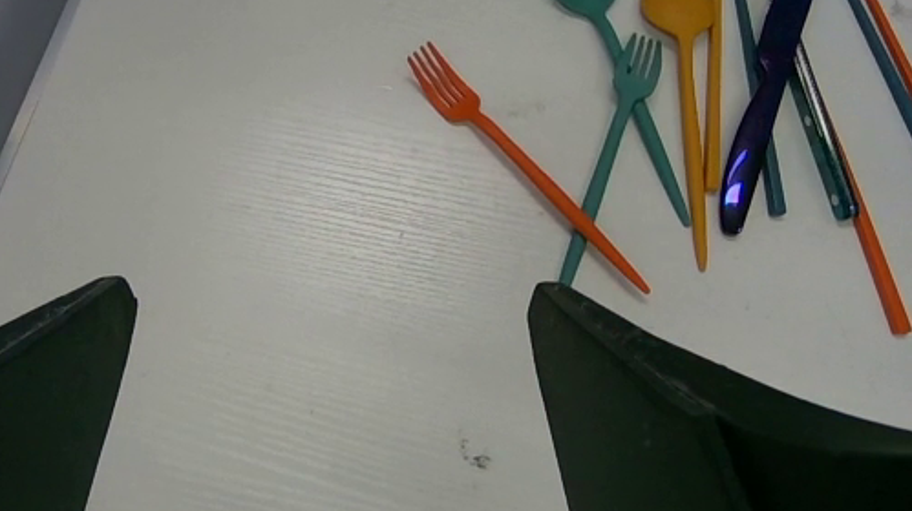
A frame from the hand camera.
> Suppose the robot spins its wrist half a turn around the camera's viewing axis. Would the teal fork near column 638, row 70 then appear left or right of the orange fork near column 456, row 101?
left
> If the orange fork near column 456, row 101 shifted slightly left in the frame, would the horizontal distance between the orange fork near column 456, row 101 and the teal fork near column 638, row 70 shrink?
no
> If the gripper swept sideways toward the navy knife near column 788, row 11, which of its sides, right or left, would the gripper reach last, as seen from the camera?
right
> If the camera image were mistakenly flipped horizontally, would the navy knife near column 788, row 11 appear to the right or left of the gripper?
left
